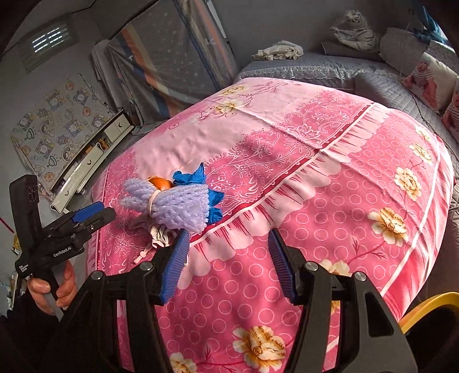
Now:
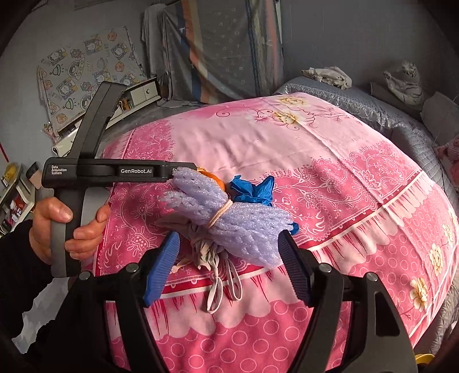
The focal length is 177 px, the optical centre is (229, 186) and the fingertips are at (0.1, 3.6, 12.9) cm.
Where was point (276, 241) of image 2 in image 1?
[192, 208]
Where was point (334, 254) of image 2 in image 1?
[267, 209]
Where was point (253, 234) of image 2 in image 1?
[173, 207]
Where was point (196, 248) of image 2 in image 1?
[150, 232]
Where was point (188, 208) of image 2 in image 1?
[134, 204]
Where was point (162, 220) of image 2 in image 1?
[133, 224]
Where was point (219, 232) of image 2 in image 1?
[155, 214]
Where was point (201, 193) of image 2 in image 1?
[139, 191]
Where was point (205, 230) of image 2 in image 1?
[151, 217]
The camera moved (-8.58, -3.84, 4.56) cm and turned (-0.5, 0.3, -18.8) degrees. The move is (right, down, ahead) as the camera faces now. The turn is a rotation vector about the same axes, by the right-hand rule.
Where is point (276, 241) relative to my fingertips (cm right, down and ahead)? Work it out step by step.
In image 1: (192, 208)
Lens distortion: small
With the camera's turn undone = (192, 208) rotated by (0.5, -0.3, 18.8) degrees = (186, 193)
Shift in x = 186 - 276 = -90 px
Pixels from centre = 186 - 229 = -43 px
Depth = (focal length · move right - pixels from centre · move ahead) / shift = (177 · (-8.58) - (-43) · 4.56) / (-90) = (-1518.66 - (-196.08)) / (-90) = -1322.58 / (-90) = 14.7 cm
Right of the camera ≈ 4.2 cm
Down from the camera ≈ 4.9 cm
Offset = (right, down, depth) - fingertips = (4.2, 4.9, 14.7) - (0.1, 3.6, 12.9) = (4.1, 1.3, 1.8) cm
Would the fingertips close on that exact spot? maybe
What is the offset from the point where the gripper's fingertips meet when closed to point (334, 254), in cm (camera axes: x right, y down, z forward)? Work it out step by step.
In image 1: (267, 209)
Lens distortion: too large to triangulate
Estimated depth ≈ 16.3 cm
Right of the camera ≈ 12.0 cm
Down from the camera ≈ 7.7 cm
Offset = (right, down, depth) - fingertips = (12.0, 7.7, 16.3) - (0.1, 3.6, 12.9) = (11.9, 4.1, 3.4) cm
Would the fingertips close on that exact spot? no
